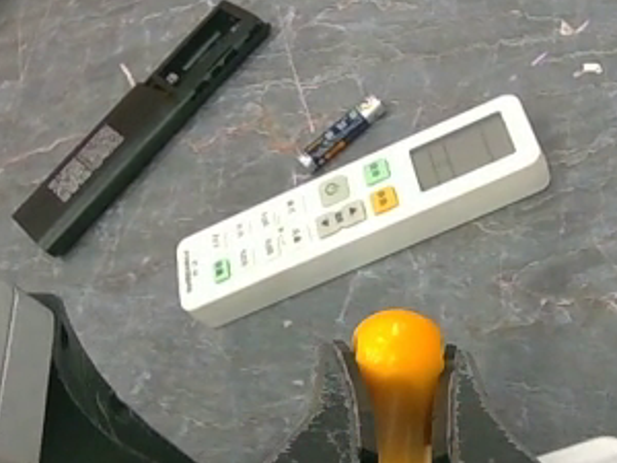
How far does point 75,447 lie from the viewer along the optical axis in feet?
0.687

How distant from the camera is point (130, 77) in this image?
17.40 inches

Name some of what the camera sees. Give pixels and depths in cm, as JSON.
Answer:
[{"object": "orange-handled screwdriver", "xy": [397, 350], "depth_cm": 12.7}, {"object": "flat black bar", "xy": [147, 128], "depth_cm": 39.2}]

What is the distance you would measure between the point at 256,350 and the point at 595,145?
0.150 m

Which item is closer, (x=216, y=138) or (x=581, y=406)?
(x=581, y=406)

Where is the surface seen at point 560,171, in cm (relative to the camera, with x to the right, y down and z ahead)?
(9.3, -2.2, 29.0)

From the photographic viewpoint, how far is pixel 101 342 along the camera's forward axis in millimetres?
354

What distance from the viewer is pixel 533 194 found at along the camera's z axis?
29.1 cm

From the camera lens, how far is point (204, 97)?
0.400m

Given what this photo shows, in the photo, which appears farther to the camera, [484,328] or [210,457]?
[210,457]

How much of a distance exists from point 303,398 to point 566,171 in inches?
5.02

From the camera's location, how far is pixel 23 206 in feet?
1.318

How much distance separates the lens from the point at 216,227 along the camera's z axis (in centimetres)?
33.0

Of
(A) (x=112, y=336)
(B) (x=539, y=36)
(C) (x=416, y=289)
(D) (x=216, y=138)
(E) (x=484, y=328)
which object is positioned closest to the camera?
(E) (x=484, y=328)

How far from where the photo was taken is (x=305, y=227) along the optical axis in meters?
0.307

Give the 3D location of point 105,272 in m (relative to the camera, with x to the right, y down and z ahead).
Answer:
(-0.089, 0.019, 0.375)

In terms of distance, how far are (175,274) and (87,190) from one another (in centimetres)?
6.7

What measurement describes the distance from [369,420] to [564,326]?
16.4 centimetres
